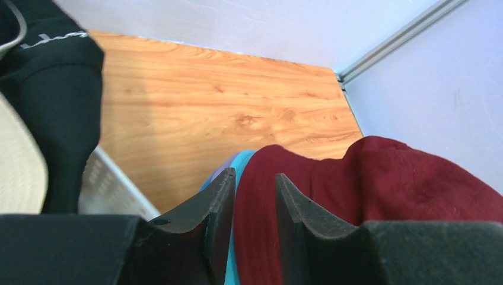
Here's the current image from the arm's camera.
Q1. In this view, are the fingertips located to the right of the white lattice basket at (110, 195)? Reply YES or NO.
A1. YES.

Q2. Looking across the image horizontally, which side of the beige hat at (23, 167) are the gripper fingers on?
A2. right

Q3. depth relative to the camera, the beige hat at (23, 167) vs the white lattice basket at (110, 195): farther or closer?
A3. closer

